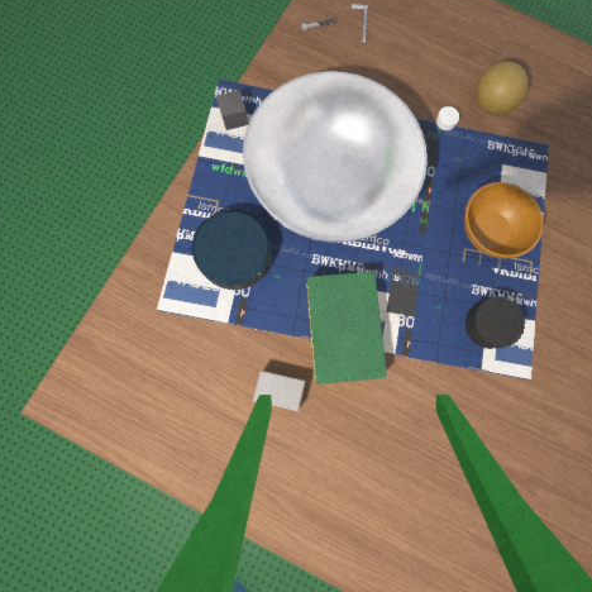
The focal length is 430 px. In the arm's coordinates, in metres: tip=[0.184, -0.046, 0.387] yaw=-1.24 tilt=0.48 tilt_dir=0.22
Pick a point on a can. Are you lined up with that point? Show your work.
Can: at (233, 249)
Where the gripper would land: (318, 384)
Error right in the picture ≈ -0.093 m
Error up in the picture ≈ 0.142 m
Picture right, in the arm's axes = (cos(yaw), sin(yaw)) = (cos(-1.24), sin(-1.24)) = (0.325, -0.946)
Picture up, in the arm's axes = (-sin(yaw), cos(yaw)) = (0.946, 0.325)
Move = error right * picture right + error up * picture up = -0.093 * (0.325, -0.946) + 0.142 * (0.946, 0.325) = (0.104, 0.134) m
New position = tip + move = (0.184, -0.046) + (0.104, 0.134) = (0.288, 0.088) m
Distance to move = sqrt(0.104^2 + 0.134^2) = 0.170 m
Lined up (within 0.02 m)? 0.170 >= 0.02, so no
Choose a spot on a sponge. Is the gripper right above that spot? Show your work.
Sponge: at (345, 328)
Where the gripper would land: (318, 384)
Error right in the picture ≈ 0.027 m
Error up in the picture ≈ 0.058 m
Picture right, in the arm's axes = (cos(yaw), sin(yaw)) = (cos(-1.24), sin(-1.24)) = (0.325, -0.946)
Picture up, in the arm's axes = (-sin(yaw), cos(yaw)) = (0.946, 0.325)
Move = error right * picture right + error up * picture up = 0.027 * (0.325, -0.946) + 0.058 * (0.946, 0.325) = (0.064, -0.007) m
New position = tip + move = (0.184, -0.046) + (0.064, -0.007) = (0.248, -0.053) m
Distance to move = sqrt(0.064^2 + (-0.007)^2) = 0.064 m
Lined up (within 0.02 m)? 0.064 >= 0.02, so no
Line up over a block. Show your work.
Block: at (280, 390)
Where the gripper would land: (318, 384)
Error right in the picture ≈ -0.041 m
Error up in the picture ≈ -0.005 m
Picture right, in the arm's axes = (cos(yaw), sin(yaw)) = (cos(-1.24), sin(-1.24)) = (0.325, -0.946)
Picture up, in the arm's axes = (-sin(yaw), cos(yaw)) = (0.946, 0.325)
Move = error right * picture right + error up * picture up = -0.041 * (0.325, -0.946) + (-0.005) * (0.946, 0.325) = (-0.018, 0.037) m
New position = tip + move = (0.184, -0.046) + (-0.018, 0.037) = (0.166, -0.009) m
Distance to move = sqrt((-0.018)^2 + 0.037^2) = 0.041 m
Already lined up (within 0.02 m)? 0.041 >= 0.02, so no
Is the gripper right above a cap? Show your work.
Cap: at (495, 323)
Where the gripper would land: (318, 384)
Error right in the picture ≈ 0.189 m
Error up in the picture ≈ 0.065 m
Picture right, in the arm's axes = (cos(yaw), sin(yaw)) = (cos(-1.24), sin(-1.24)) = (0.325, -0.946)
Picture up, in the arm's axes = (-sin(yaw), cos(yaw)) = (0.946, 0.325)
Move = error right * picture right + error up * picture up = 0.189 * (0.325, -0.946) + 0.065 * (0.946, 0.325) = (0.123, -0.158) m
New position = tip + move = (0.184, -0.046) + (0.123, -0.158) = (0.307, -0.204) m
Distance to move = sqrt(0.123^2 + (-0.158)^2) = 0.200 m
Lined up (within 0.02 m)? 0.200 >= 0.02, so no
